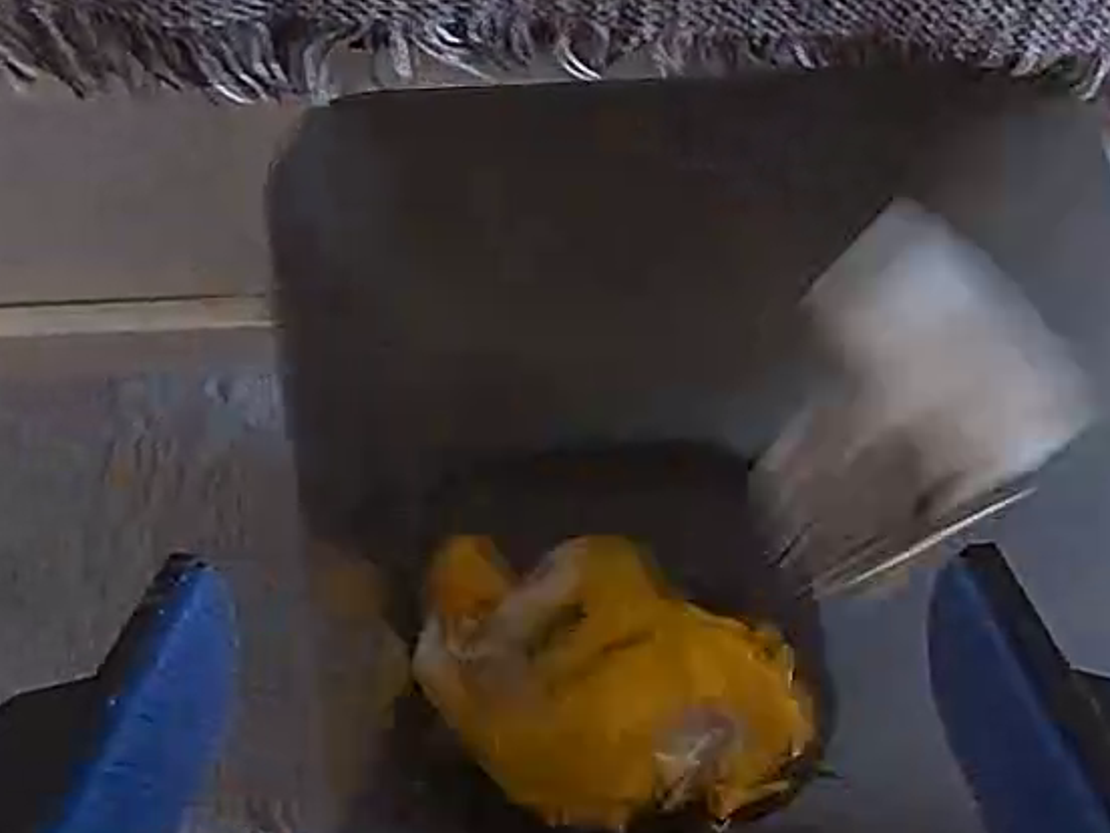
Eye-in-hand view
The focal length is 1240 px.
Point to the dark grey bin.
(710,208)
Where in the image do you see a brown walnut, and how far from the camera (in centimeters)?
not in the image
